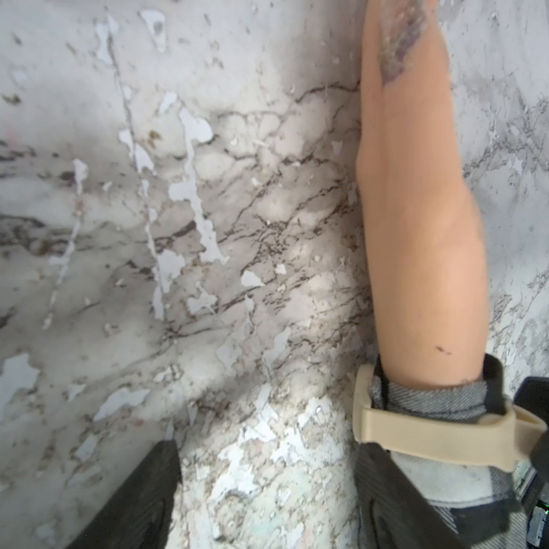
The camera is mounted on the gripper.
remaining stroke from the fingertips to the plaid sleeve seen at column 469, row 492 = 0.010 m.
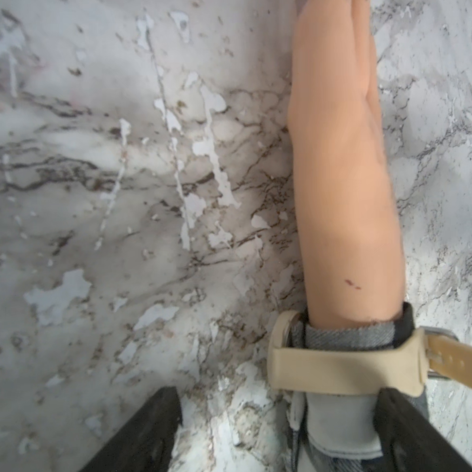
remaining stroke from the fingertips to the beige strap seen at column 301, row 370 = 0.005 m.
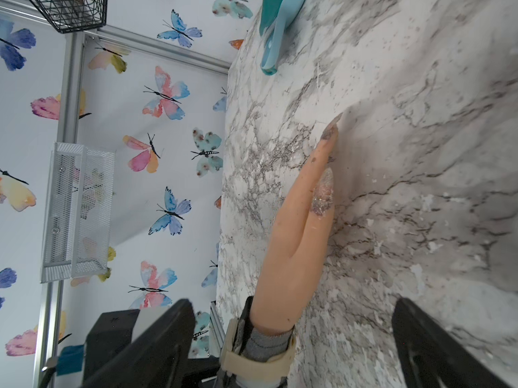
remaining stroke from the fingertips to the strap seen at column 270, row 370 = 0.032 m.
